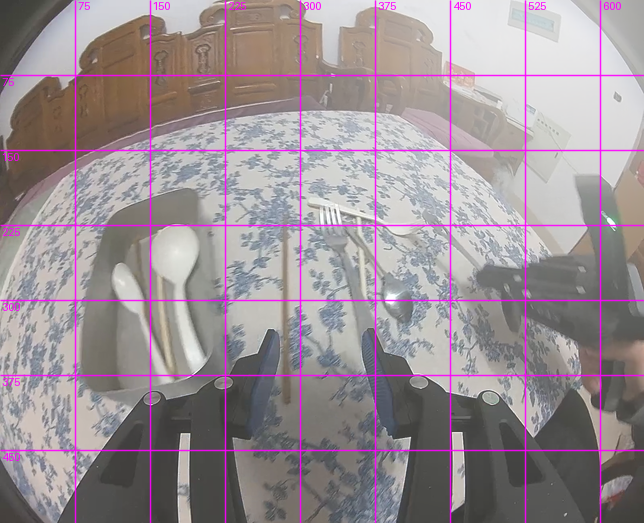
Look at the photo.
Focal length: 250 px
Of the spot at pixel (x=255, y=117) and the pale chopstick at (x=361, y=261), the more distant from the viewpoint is the spot at pixel (x=255, y=117).
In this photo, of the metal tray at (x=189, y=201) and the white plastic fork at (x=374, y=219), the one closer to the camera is the metal tray.
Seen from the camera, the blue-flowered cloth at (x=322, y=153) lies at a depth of 413 mm.
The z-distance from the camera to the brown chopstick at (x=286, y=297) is 228 mm.
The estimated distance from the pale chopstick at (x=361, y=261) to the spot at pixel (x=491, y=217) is 296 mm.
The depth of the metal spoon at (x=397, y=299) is 237 mm.
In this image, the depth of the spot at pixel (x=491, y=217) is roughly 359 mm.
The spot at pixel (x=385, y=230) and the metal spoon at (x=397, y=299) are 101 mm apart.
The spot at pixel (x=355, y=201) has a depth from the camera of 328 mm.
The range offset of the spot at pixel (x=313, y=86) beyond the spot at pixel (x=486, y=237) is 690 mm.
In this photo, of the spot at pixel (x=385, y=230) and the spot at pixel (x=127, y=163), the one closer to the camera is the spot at pixel (x=385, y=230).
